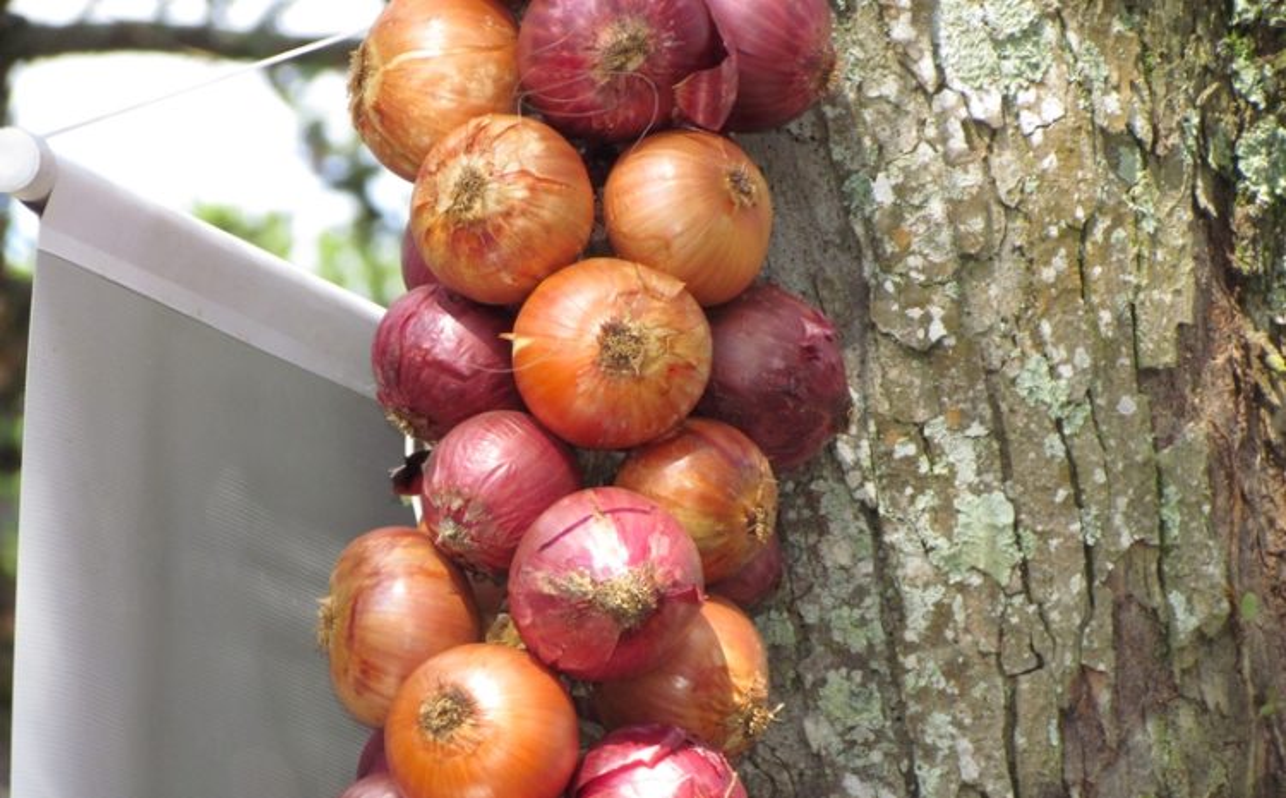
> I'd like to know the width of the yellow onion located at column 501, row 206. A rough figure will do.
7cm
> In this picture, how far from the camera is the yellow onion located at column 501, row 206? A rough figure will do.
86cm
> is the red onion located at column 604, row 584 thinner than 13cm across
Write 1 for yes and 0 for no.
1
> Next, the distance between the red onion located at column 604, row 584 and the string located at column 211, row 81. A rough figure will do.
30cm
